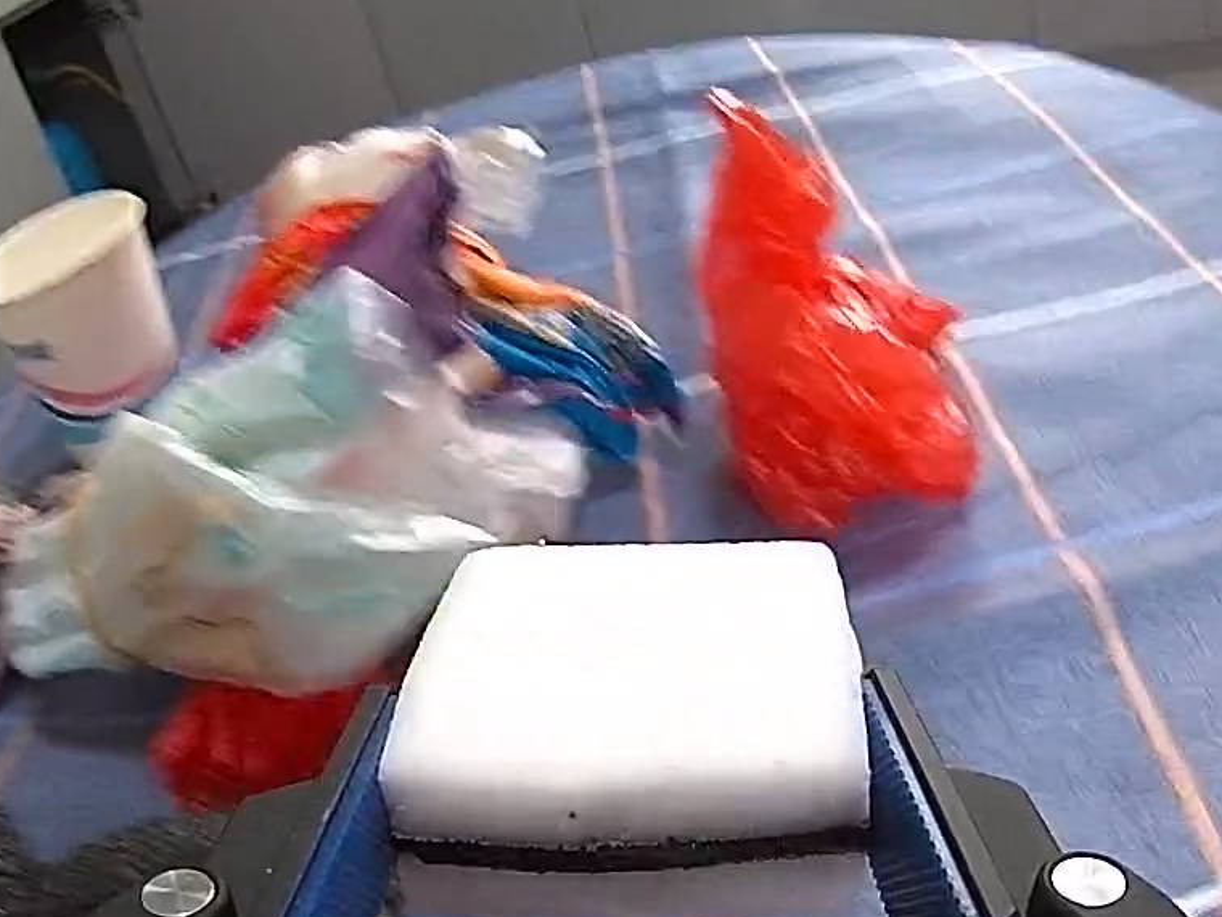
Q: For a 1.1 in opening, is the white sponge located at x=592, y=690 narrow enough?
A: no
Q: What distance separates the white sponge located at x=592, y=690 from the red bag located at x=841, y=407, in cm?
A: The distance is about 11.1 cm.
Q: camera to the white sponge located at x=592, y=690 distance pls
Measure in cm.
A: Around 11.6 cm.
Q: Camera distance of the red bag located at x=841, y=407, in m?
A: Roughly 0.207 m.
